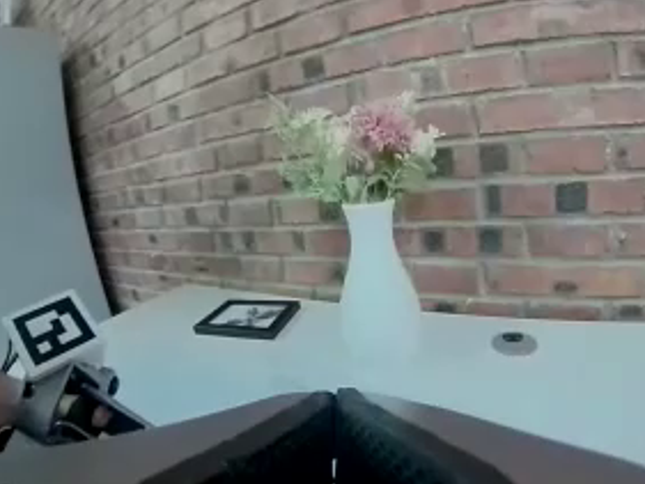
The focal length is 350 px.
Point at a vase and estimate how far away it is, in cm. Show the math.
Location: (377, 308)
Endpoints: (345, 279), (409, 279)
Span in the image = 409 - 345 = 64 px
Actual span: about 7.5 cm
Depth = focal length * actual span / span in the image = 350 * 7.5 / 64 = 41.0 cm
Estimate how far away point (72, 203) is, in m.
0.926
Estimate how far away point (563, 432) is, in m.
0.264
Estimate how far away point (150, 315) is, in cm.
66.4
